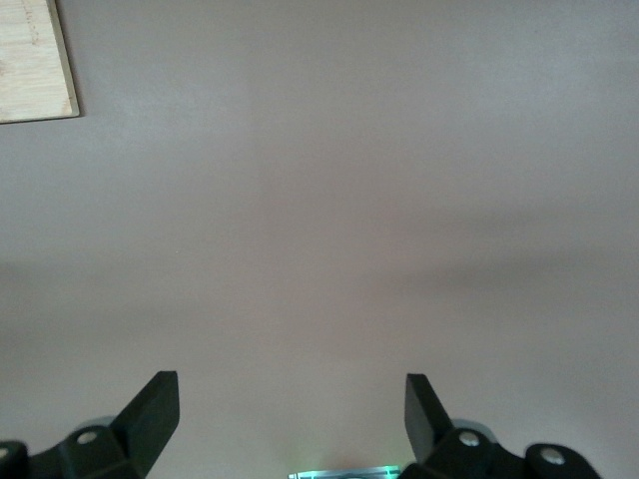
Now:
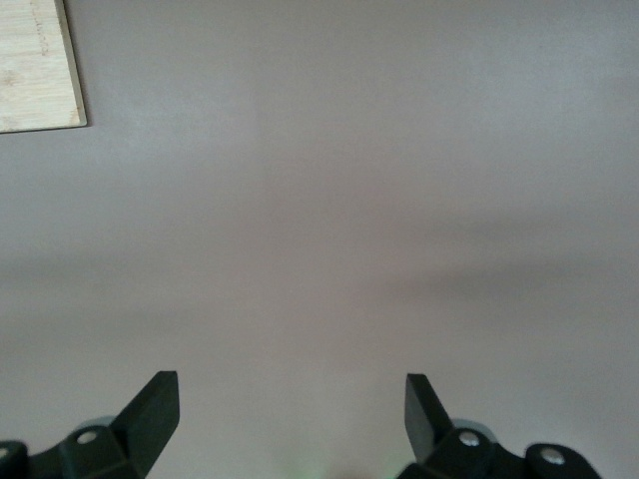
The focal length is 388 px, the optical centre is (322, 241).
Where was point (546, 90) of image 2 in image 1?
[541, 75]
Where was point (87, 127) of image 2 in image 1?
[80, 117]
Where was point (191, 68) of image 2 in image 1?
[183, 56]
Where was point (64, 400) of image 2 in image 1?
[63, 391]
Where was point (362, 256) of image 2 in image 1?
[358, 245]
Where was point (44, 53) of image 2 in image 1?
[34, 42]
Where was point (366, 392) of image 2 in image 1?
[363, 380]
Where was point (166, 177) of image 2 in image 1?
[160, 167]
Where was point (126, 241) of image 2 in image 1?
[121, 232]
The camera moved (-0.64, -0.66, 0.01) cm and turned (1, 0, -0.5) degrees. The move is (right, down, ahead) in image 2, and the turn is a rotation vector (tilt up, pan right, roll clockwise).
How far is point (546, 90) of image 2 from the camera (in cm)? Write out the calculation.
Match in image 1: (541, 75)
Lens distortion: small
Without the rotation = (541, 75) rotated by (-1, 0, 0.5) degrees = (541, 85)
Disparity in x = 541 - 546 = -5 px, too small to triangulate
Depth: about 51.6 cm
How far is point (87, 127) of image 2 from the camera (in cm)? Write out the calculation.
Match in image 1: (80, 117)
Lens distortion: small
Without the rotation = (80, 117) rotated by (-1, 0, 0.5) degrees = (82, 122)
Disparity in x = 82 - 87 = -5 px, too small to triangulate
Depth: about 53.2 cm
